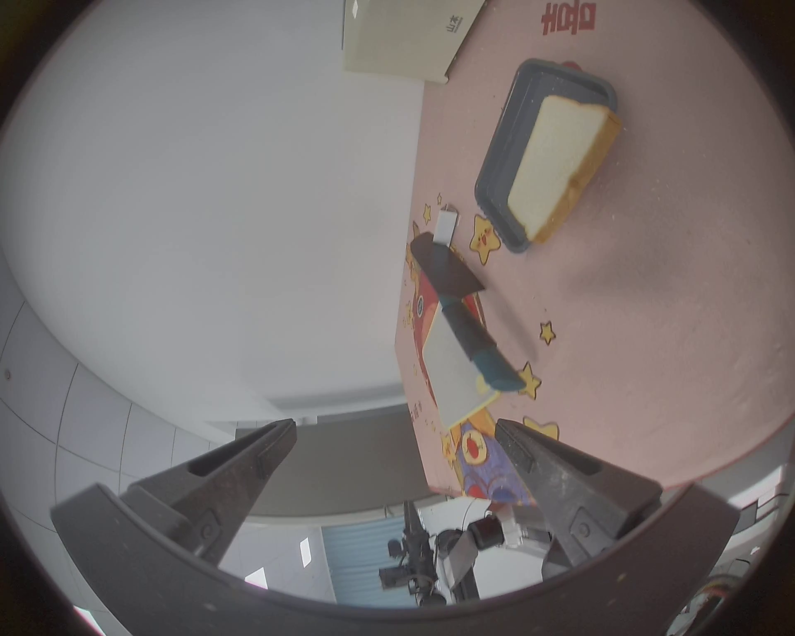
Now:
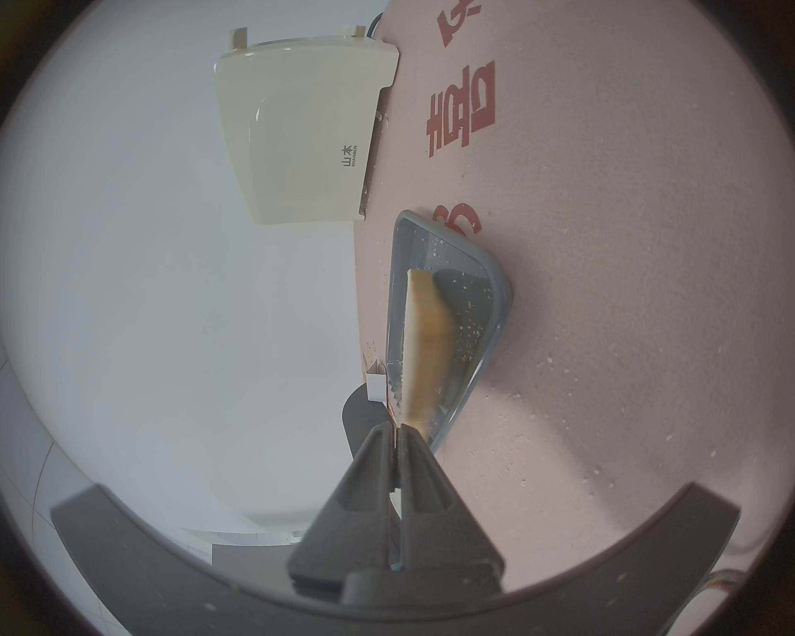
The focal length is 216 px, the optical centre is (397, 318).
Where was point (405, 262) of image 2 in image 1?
[514, 96]
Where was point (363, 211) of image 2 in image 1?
[447, 74]
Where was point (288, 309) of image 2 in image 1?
[345, 167]
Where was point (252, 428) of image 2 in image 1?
[288, 296]
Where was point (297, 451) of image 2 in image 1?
[328, 323]
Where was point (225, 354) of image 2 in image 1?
[272, 213]
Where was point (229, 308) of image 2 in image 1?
[284, 163]
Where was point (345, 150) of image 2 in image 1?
[452, 19]
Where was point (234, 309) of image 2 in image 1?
[289, 164]
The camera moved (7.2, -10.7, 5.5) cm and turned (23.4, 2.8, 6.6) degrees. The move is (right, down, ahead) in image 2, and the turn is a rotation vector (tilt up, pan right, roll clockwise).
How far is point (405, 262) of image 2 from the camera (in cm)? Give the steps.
In image 1: (514, 96)
Lens distortion: too large to triangulate
Depth by eye ≈ 14.6 cm
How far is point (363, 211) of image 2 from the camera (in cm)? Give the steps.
In image 1: (447, 74)
Lens distortion: too large to triangulate
Depth by eye ≈ 28.6 cm
